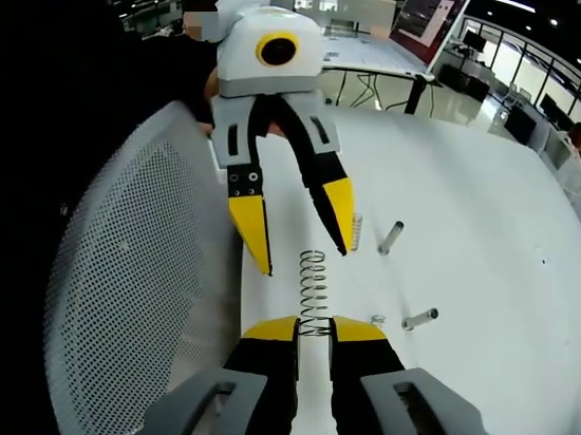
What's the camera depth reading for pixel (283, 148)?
about 40.4 centimetres

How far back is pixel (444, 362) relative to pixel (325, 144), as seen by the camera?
about 2.7 centimetres

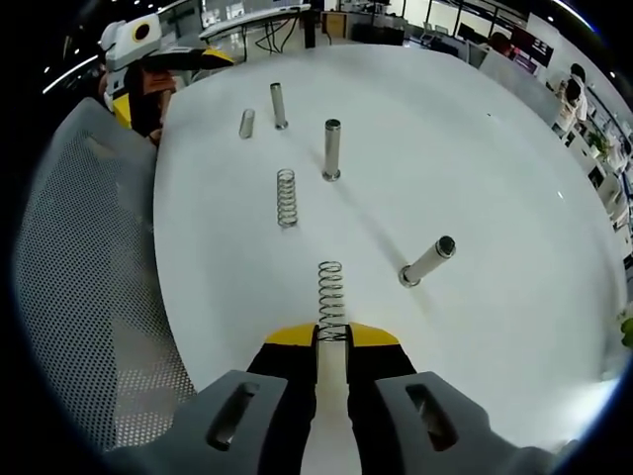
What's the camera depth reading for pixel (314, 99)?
about 26.7 centimetres

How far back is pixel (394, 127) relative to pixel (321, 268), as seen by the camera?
about 8.3 centimetres

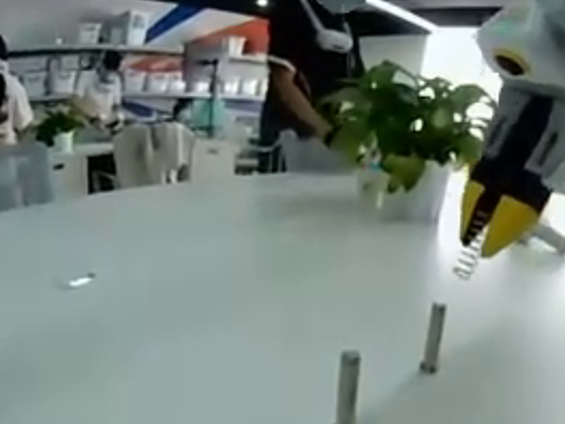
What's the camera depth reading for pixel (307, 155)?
about 162.2 centimetres

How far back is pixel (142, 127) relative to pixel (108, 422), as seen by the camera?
about 268.3 centimetres

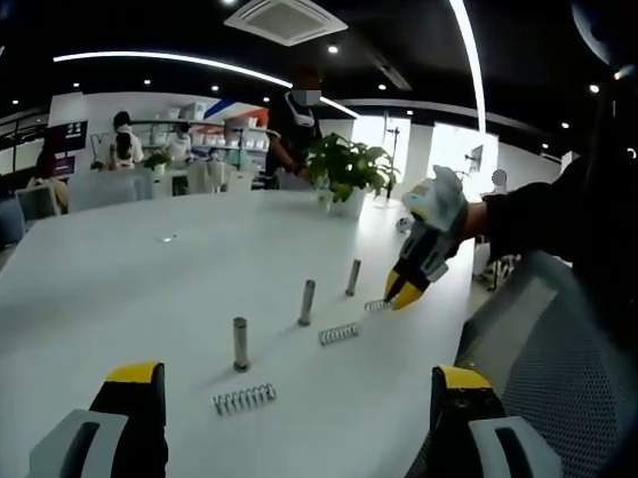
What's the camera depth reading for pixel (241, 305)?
about 30.2 centimetres

